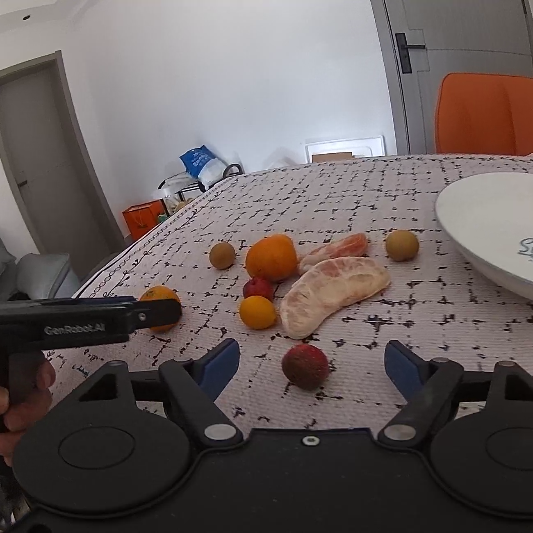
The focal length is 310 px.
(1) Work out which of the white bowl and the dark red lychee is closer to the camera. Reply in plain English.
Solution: When the white bowl and the dark red lychee are compared by distance to the camera, the closer is the dark red lychee.
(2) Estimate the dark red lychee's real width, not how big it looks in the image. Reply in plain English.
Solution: The real width of the dark red lychee is roughly 2.6 cm.
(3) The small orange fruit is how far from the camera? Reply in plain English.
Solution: The estimated depth of the small orange fruit from the camera is 20.7 cm.
